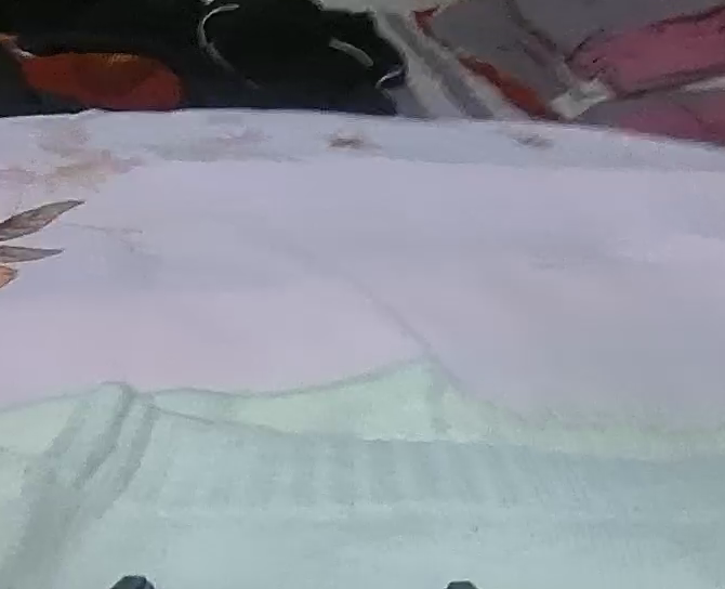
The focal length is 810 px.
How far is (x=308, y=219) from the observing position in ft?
0.99

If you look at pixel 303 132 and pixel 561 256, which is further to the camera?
pixel 303 132

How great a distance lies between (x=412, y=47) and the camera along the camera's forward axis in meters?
1.48

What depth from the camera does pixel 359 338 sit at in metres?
0.24

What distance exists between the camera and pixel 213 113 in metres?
0.41

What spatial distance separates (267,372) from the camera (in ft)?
0.74

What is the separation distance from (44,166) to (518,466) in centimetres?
22.4

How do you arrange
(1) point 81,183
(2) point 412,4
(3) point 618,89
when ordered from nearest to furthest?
1. (1) point 81,183
2. (3) point 618,89
3. (2) point 412,4

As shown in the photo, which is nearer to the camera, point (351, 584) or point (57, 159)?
point (351, 584)

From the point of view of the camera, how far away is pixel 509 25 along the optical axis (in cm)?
147.9

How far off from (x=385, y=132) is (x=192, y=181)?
0.12 m

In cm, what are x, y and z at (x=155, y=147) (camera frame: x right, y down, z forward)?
(-9.1, -6.7, 34.7)

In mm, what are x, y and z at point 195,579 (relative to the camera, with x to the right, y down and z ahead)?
(-36, 61, 164)

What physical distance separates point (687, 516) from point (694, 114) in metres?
1.15

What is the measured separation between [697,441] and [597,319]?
0.201 ft

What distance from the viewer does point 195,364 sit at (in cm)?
22.5

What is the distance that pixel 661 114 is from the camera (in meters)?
1.20
